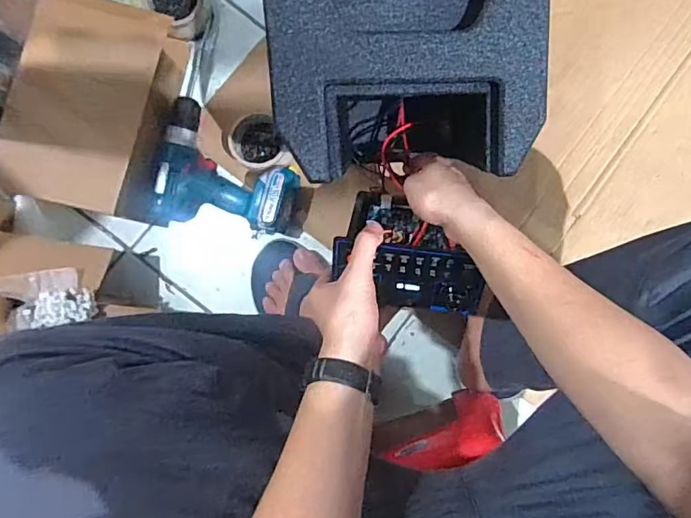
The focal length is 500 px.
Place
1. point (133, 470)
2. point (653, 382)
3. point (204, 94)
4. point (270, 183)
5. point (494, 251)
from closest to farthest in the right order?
point (653, 382) < point (133, 470) < point (494, 251) < point (270, 183) < point (204, 94)

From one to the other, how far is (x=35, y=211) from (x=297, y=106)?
56.9 centimetres

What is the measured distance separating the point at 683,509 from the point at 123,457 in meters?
0.339

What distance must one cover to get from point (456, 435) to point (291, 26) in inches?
19.22

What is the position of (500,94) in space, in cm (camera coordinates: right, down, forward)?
(14.1, -15.0, 42.8)

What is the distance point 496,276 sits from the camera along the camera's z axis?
406 millimetres

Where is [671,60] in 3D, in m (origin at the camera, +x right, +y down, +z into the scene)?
(0.553, -0.338, 0.756)

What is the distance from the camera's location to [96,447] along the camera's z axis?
333 mm

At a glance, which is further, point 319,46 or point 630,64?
point 630,64

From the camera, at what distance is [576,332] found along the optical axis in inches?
13.51

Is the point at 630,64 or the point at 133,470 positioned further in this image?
the point at 630,64

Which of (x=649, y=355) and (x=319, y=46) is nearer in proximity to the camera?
(x=649, y=355)

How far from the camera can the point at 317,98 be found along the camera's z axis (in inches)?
17.40

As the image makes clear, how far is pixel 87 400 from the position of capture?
0.337 metres

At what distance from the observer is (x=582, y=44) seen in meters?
0.761

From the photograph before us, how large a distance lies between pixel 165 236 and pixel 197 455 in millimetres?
516

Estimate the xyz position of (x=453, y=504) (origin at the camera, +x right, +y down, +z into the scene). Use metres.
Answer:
(0.096, 0.209, 0.435)

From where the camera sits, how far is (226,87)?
83.1cm

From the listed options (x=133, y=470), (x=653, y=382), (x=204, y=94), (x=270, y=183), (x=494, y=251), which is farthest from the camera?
(x=204, y=94)

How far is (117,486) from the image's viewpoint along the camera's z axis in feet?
1.103

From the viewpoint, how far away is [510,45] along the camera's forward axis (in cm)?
41.2

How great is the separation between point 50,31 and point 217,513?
2.171 feet

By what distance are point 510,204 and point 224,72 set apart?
1.668ft
